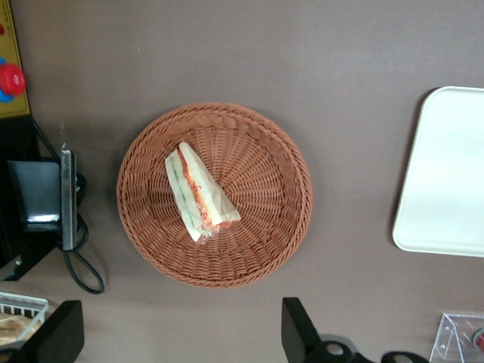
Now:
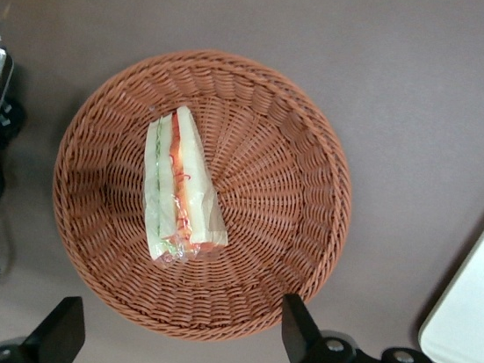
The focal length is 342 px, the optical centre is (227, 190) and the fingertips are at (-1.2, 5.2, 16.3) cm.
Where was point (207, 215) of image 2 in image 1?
[218, 206]
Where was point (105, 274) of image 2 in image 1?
[170, 262]
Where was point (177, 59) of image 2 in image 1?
[169, 117]
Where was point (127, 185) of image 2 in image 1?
[164, 202]
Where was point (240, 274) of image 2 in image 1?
[256, 235]
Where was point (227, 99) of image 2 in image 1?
[208, 127]
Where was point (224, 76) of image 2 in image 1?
[200, 116]
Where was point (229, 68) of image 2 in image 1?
[201, 112]
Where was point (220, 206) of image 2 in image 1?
[227, 195]
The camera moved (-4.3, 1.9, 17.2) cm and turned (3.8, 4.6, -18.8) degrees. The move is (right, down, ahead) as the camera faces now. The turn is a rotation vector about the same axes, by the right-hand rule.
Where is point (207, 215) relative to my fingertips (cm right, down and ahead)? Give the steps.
Match in image 1: (218, 206)
Lens distortion: small
With the camera's turn undone = (218, 206) rotated by (-3.8, -4.6, 18.8) degrees = (182, 220)
Shift in x = 182 - 207 = -25 px
Pixels from centre = 182 - 227 = -45 px
Depth = (focal length · move right - pixels from centre · move ahead) / shift = (342 · (-4.3) - (-45) · 17.2) / (-25) = (-1470.6 - (-774)) / (-25) = -696.6 / (-25) = 27.9 cm
Right of the camera = (x - centre x) · depth / focal length = (207 - 227) · 27.9 / 342 = -1.6 cm
Down from the camera = (y - centre y) · depth / focal length = (215 - 190) · 27.9 / 342 = 2.0 cm
From the fingertips = (right, down, depth) - fingertips = (-1.6, 2.0, 27.9) - (-1.2, 5.2, 16.3) = (-0.4, -3.2, 11.6) cm
If I closed now, would that point be between the fingertips? no
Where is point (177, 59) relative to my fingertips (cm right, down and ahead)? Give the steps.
Match in image 1: (169, 117)
Lens distortion: small
With the camera's turn undone = (169, 117) rotated by (-3.8, -4.6, 18.8) degrees = (165, 120)
Shift in y = 120 - 59 = 61 px
Pixels from centre = 120 - 190 = -70 px
Depth = (focal length · move down - pixels from centre · move ahead) / shift = (342 · 1.9 - (-70) · 17.2) / 61 = (649.8 - (-1204)) / 61 = 1853.8 / 61 = 30.4 cm
Right of the camera = (x - centre x) · depth / focal length = (177 - 227) · 30.4 / 342 = -4.4 cm
Down from the camera = (y - centre y) · depth / focal length = (59 - 190) · 30.4 / 342 = -11.6 cm
From the fingertips = (right, down, depth) - fingertips = (-4.4, -11.6, 30.4) - (-1.2, 5.2, 16.3) = (-3.2, -16.8, 14.1) cm
If I closed now, would that point be between the fingertips? no
